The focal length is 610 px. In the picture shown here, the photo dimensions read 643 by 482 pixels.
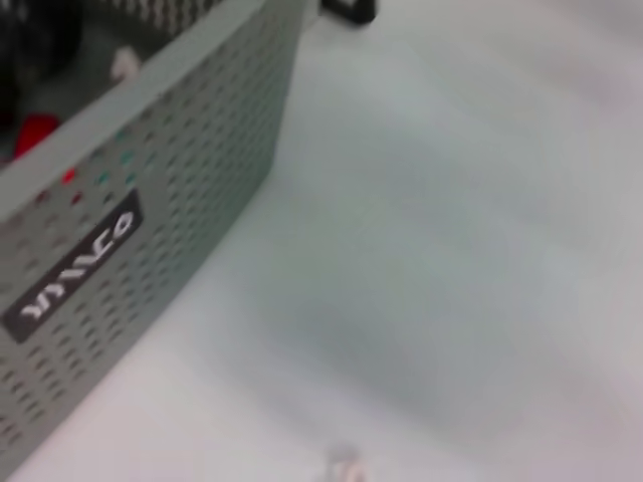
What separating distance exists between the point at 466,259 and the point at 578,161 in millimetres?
125

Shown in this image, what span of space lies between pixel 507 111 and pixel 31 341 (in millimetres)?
342

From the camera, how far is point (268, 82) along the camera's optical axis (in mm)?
265

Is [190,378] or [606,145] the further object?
[606,145]

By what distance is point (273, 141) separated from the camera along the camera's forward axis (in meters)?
0.322

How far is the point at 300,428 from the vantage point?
0.277 m

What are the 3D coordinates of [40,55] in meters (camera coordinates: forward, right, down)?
(0.335, -0.149, -0.103)

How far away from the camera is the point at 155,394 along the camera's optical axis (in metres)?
0.275

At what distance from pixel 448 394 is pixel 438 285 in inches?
2.39

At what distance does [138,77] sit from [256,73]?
0.085m

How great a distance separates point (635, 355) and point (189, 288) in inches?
9.34

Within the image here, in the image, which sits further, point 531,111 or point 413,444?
point 531,111

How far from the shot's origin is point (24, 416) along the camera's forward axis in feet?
0.706

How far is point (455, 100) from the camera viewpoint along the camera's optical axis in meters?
0.420

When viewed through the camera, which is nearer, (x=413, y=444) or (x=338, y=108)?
(x=413, y=444)

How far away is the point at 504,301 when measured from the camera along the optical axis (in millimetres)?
334

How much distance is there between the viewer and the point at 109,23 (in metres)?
0.382

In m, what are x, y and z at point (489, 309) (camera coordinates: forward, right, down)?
(0.329, 0.094, 0.035)

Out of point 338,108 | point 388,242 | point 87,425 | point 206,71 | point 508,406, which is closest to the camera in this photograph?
point 206,71

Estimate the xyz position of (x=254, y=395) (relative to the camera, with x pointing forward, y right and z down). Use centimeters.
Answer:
(28.2, -2.8, 6.9)

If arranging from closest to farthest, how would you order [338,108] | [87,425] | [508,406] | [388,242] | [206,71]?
1. [206,71]
2. [87,425]
3. [508,406]
4. [388,242]
5. [338,108]

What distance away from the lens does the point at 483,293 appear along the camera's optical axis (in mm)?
334
